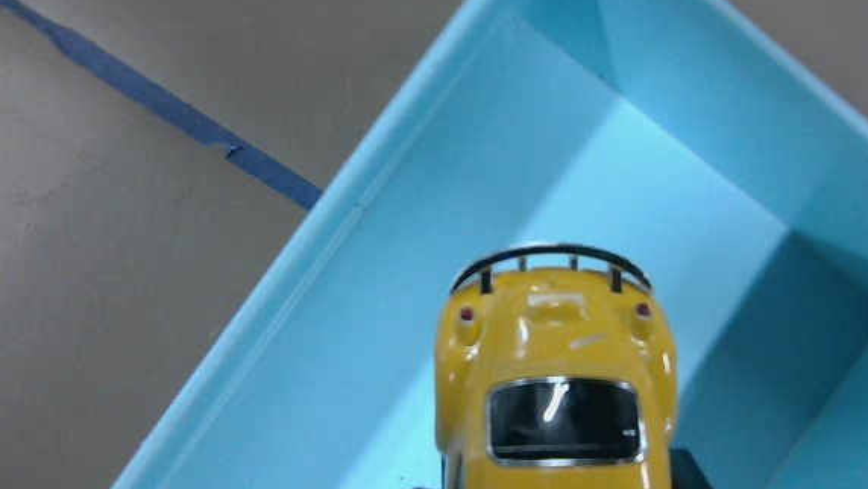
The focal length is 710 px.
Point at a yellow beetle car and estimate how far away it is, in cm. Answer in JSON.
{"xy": [557, 383], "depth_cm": 12.8}
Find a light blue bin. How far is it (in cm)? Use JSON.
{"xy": [595, 102], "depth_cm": 28.8}
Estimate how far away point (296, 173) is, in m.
0.276
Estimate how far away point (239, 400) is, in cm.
27.8
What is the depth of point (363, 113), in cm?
27.7
